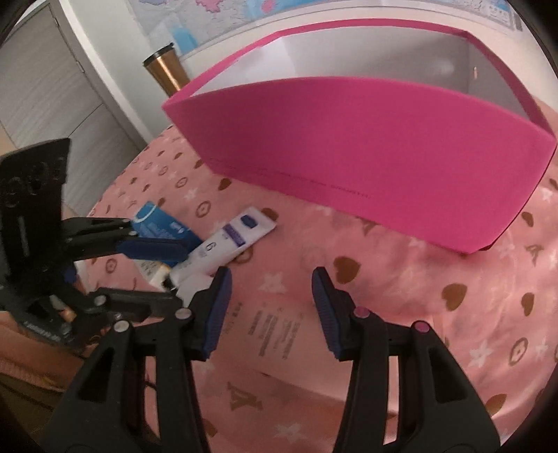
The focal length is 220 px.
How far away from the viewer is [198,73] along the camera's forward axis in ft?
1.615

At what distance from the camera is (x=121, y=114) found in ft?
3.289

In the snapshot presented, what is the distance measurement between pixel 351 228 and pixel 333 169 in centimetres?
4.8

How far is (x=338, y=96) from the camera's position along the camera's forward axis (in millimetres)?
78

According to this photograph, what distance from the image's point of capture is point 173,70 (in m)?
0.365

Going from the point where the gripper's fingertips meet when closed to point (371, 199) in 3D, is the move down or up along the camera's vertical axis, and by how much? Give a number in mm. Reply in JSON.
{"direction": "up", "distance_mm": 48}

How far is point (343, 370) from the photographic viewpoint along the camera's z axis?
94mm

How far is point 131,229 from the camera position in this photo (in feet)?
0.508

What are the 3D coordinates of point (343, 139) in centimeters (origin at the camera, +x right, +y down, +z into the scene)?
(3.7, -4.0, 9.9)

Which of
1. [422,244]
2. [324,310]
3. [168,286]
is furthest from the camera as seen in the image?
[168,286]

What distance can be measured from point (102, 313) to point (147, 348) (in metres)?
0.045

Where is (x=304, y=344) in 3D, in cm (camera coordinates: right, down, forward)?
(2.0, 7.5, 11.2)

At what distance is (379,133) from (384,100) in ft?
0.060

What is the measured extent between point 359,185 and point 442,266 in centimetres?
7.8

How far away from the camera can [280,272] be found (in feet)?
0.485

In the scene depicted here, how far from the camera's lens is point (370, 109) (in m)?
0.074

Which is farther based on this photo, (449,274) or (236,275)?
(236,275)

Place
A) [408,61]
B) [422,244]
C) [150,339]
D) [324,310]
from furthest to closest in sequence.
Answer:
[408,61] > [422,244] > [324,310] > [150,339]

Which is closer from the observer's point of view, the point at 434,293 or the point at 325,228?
the point at 434,293

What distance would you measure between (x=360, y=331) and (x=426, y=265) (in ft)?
0.261

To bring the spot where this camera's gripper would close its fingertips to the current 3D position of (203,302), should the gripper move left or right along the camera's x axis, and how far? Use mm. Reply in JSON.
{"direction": "left", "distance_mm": 30}

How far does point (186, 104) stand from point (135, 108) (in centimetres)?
131.6

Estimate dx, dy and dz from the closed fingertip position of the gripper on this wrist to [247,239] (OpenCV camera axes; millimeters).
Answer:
(-19, -21, 33)

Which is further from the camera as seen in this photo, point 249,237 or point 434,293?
point 249,237

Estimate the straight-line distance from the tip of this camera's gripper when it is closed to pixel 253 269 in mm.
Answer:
31

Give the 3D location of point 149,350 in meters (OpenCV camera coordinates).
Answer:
(-0.046, 0.050, 0.061)

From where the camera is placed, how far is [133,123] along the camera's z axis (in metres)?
1.089
